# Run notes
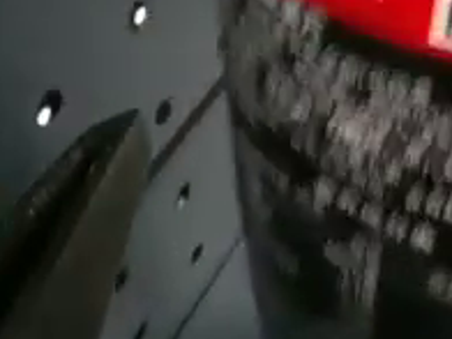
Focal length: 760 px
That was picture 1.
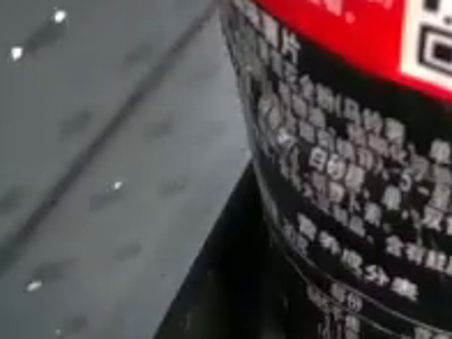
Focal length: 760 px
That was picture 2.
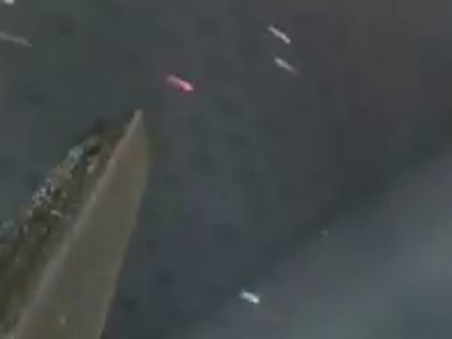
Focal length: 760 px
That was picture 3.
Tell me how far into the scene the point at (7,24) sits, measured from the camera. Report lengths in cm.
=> 36.4 centimetres
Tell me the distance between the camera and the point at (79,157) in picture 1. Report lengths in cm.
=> 11.0 centimetres
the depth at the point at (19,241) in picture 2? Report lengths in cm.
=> 18.5 centimetres
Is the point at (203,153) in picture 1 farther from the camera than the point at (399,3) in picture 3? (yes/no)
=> no
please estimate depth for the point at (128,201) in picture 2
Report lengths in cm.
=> 21.4 centimetres
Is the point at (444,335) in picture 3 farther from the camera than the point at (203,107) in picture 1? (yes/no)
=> yes
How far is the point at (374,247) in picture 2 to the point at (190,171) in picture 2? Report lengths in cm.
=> 17.4 centimetres
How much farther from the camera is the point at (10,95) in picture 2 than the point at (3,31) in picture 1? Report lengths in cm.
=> 4.9 centimetres
